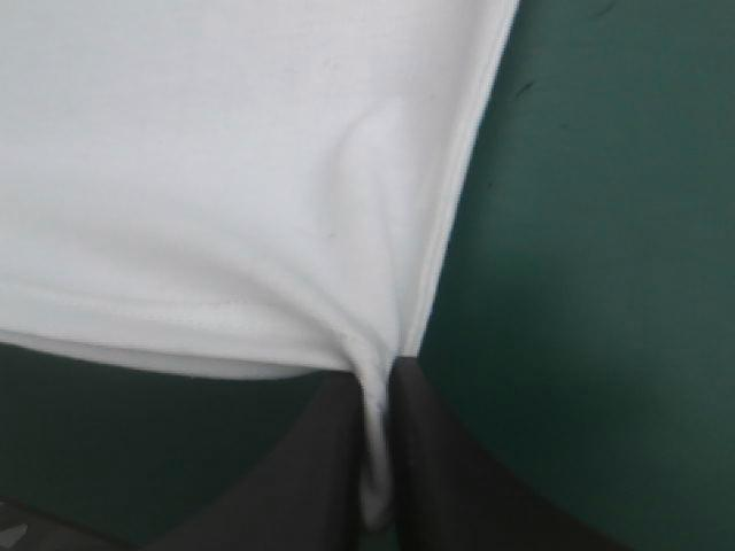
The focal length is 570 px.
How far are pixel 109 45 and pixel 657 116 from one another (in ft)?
0.612

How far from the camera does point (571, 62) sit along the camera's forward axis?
0.175 m

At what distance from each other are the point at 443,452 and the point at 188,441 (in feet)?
0.448

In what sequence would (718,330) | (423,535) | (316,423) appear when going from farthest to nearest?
(718,330) → (316,423) → (423,535)

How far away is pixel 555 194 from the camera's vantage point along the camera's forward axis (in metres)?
0.173

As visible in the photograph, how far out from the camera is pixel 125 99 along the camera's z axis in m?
0.204

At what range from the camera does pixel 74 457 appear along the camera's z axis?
7.94 inches

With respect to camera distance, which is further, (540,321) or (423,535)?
(540,321)

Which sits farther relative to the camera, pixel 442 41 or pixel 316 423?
pixel 442 41

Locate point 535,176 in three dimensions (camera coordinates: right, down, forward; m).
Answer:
(0.052, -0.022, 0.174)

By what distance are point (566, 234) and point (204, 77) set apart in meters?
0.132

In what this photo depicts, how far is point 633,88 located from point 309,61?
0.101m

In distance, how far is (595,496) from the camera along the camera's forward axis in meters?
0.162

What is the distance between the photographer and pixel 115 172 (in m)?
0.200

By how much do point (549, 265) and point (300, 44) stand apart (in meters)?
0.109

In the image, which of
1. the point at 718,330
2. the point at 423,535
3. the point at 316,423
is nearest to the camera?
the point at 423,535

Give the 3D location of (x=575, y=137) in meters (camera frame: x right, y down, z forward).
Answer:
(0.063, -0.034, 0.173)

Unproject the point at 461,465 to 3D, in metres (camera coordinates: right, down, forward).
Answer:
(0.013, 0.030, 0.078)

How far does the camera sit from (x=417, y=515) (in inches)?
2.78

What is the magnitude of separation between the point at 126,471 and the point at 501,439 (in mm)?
127

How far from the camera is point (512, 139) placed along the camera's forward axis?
6.93 inches

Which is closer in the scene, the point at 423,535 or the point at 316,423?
the point at 423,535

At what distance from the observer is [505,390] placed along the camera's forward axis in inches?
6.73
